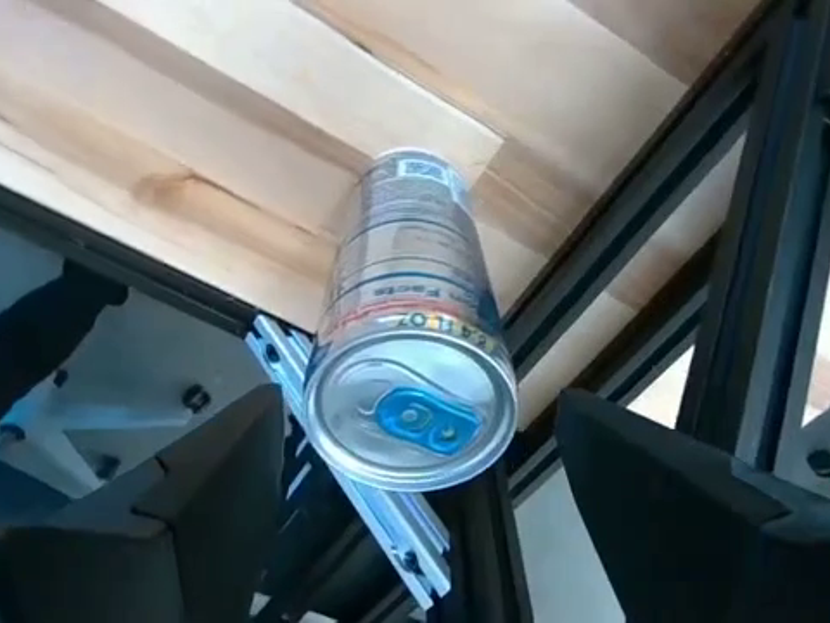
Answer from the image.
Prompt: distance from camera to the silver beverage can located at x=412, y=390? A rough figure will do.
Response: Approximately 0.13 metres.

